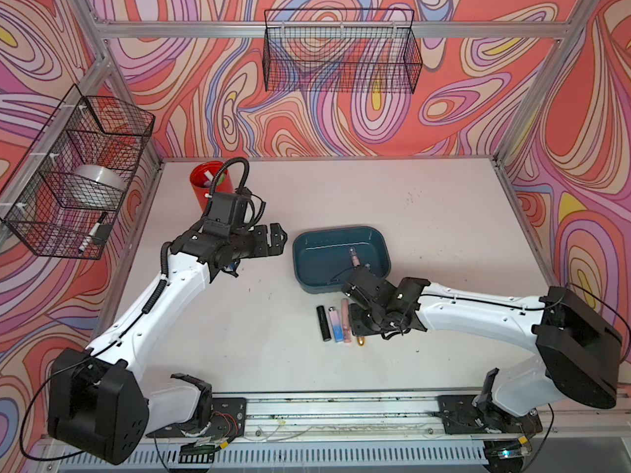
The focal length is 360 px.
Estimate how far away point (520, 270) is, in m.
0.967
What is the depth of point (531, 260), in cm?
99.4
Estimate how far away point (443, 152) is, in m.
1.260
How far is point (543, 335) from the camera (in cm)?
44.3
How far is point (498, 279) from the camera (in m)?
0.949
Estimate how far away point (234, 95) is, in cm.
108.3
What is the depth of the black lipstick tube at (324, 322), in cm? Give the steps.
Edges: (319, 304), (328, 341)
Actual span ≈ 8.7 cm
Span in the image = √((328 − 319)² + (341 − 304)²) = 38 px
Distance = focal length × actual span ÷ span in the image = 360 × 8.7 ÷ 38 = 82.4 cm
